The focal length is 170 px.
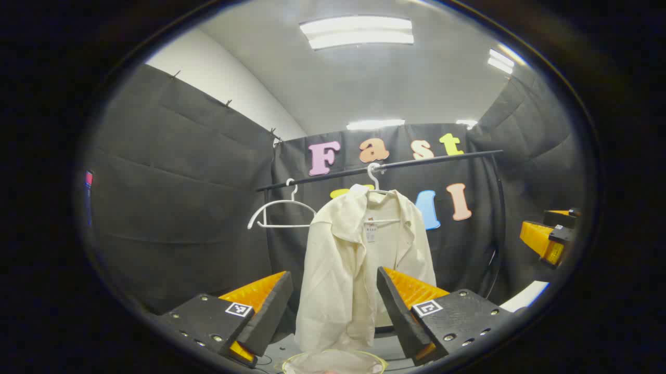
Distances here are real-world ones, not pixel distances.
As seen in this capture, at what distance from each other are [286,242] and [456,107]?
303.8 cm

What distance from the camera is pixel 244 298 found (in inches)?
3.26

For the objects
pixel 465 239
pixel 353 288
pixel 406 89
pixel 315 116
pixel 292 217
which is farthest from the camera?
pixel 315 116

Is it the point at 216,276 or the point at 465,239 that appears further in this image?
the point at 465,239

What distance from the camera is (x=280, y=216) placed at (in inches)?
47.84

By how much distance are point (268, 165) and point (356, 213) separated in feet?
3.898

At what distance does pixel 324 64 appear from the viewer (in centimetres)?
156.6

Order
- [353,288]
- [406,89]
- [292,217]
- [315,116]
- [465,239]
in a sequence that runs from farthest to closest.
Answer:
[315,116] > [406,89] > [292,217] > [465,239] > [353,288]

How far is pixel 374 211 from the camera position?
523 millimetres

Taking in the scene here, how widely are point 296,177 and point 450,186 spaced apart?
3.954 ft

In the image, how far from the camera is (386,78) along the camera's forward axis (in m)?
1.660

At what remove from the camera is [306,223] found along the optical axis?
1135 millimetres

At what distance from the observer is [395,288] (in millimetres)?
101

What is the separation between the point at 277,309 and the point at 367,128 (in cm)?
152.9

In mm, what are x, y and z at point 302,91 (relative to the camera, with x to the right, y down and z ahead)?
(-456, -1719, 2121)

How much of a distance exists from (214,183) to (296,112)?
2.352 metres

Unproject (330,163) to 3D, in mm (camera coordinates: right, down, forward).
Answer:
(-8, -243, 1361)

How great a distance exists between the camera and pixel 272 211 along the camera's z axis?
1.248m

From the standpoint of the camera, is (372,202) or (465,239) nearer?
(372,202)

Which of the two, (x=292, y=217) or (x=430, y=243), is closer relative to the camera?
(x=430, y=243)

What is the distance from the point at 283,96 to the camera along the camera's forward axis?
221.4 cm

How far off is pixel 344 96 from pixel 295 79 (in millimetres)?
801

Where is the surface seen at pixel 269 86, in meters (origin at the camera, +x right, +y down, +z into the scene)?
(-0.959, -1.821, 1.977)
